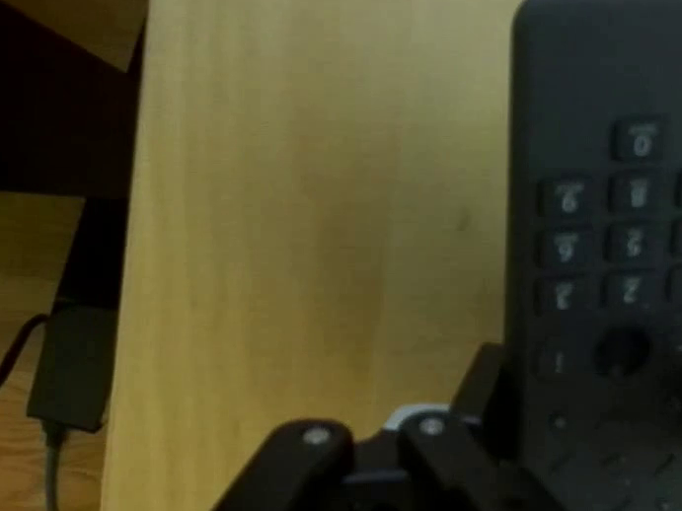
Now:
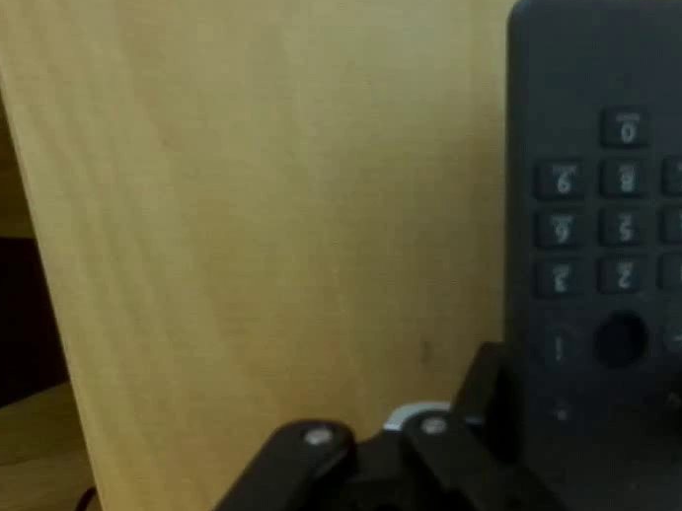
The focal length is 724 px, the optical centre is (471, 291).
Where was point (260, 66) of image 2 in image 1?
out of view
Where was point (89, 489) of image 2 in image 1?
[36, 318]
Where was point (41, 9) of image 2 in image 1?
out of view
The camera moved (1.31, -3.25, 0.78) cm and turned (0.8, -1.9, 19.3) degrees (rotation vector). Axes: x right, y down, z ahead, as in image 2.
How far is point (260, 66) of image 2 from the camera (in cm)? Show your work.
Match in image 1: out of view, so can't triangulate
Depth ≈ 17.5 cm
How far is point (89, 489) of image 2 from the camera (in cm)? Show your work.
Match in image 1: (36, 318)
Lens distortion: small
Corrected for the turn = (36, 318) rotated by (-0.8, 1.9, -19.3) degrees = (101, 463)
Parallax in y = 463 - 489 = -26 px
Pixels from centre = 463 - 291 = 172 px
Depth = (focal length × move down - pixels from centre × move ahead) / parallax = (724 × (-3.25) - 172 × 0.78) / (-26) = (-2353 - 134.16) / (-26) = -2487.16 / (-26) = 95.7 cm
